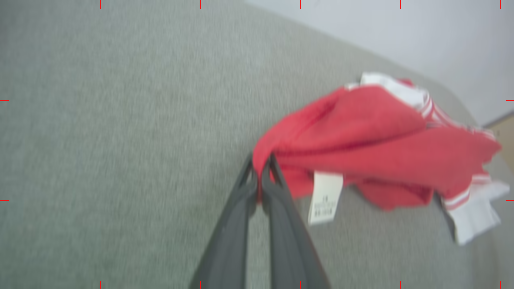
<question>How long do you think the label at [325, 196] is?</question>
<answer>Approximately 3.4 cm</answer>
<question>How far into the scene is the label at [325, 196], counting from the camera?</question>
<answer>Approximately 13.3 cm</answer>
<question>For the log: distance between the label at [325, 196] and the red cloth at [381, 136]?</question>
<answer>Approximately 7.4 cm</answer>
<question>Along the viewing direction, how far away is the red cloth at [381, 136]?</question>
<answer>Approximately 15.7 cm</answer>
